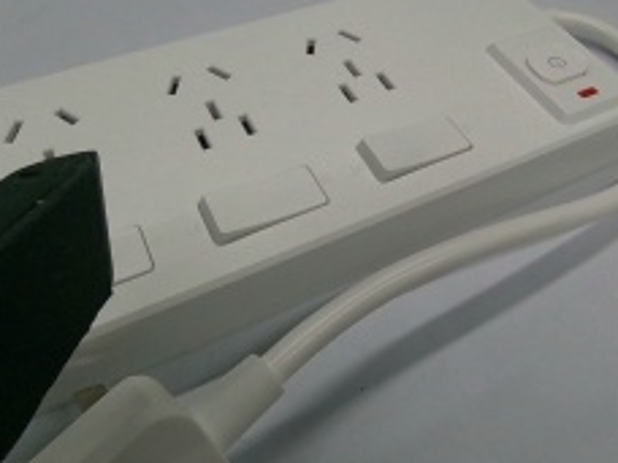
the switch @ (245, 207) major axis length: 29mm
distance between the power strip @ (323, 136) and the switch @ (245, 207): 31mm
camera range to the power strip: 159mm
